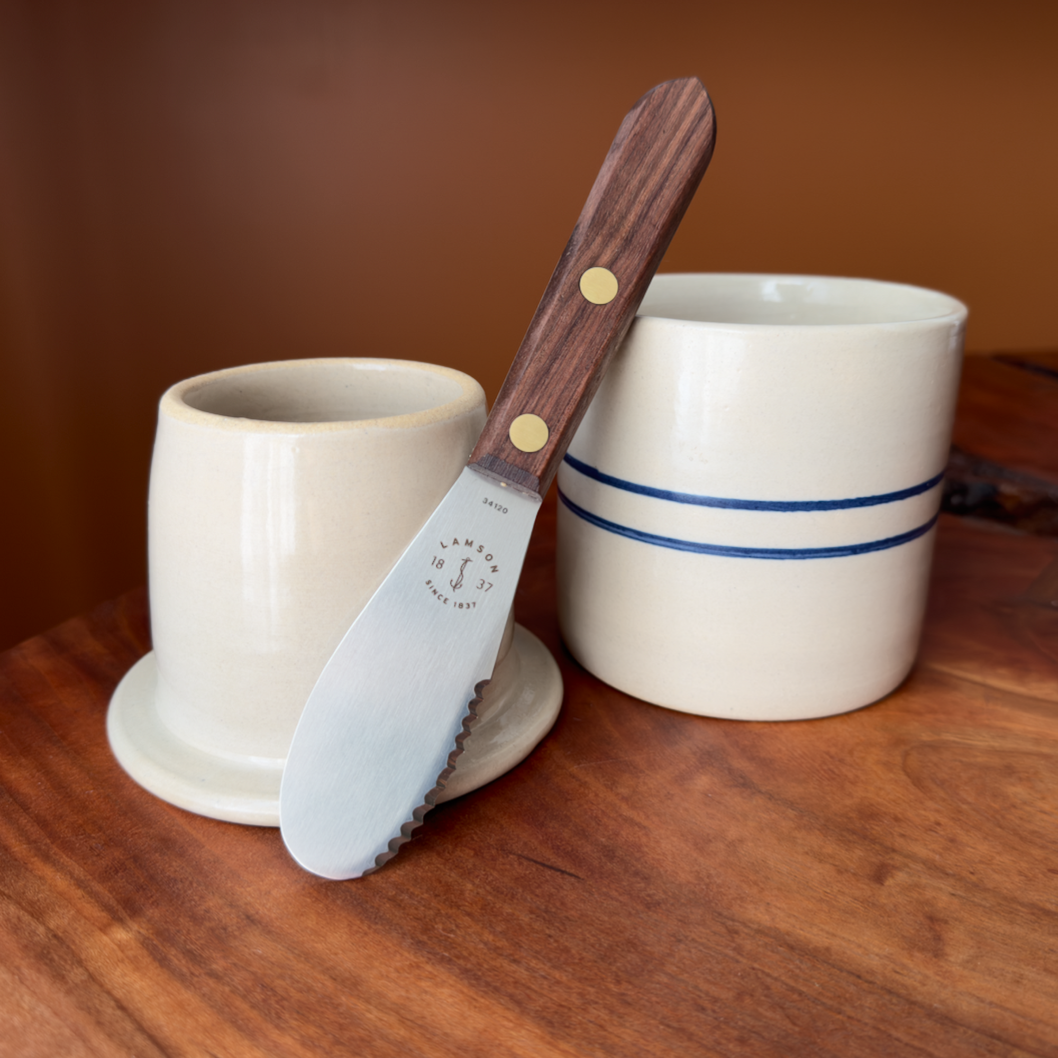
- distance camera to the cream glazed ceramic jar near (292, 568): 33.8 centimetres
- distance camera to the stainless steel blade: 33.1 centimetres
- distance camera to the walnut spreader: 34.4 centimetres
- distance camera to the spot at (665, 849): 33.9 centimetres
